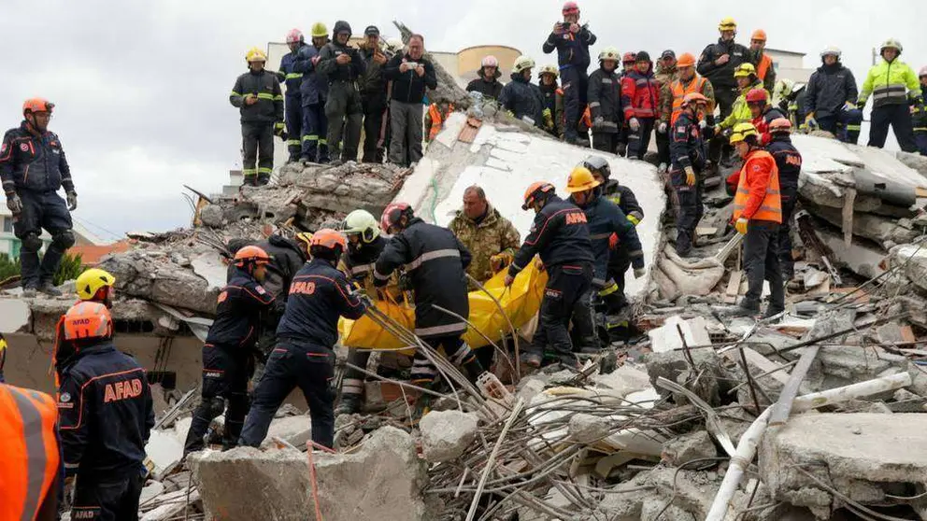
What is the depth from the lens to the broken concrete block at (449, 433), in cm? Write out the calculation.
Opposite edges: (418, 431), (478, 431)
True size across the view ≈ 31.0 cm
Size in the image = 478 − 418 = 60 px
Focal length ≈ 830 px
Distance from the camera = focal length × true size / size in the image = 830 × 31.0 / 60 = 428.8 cm
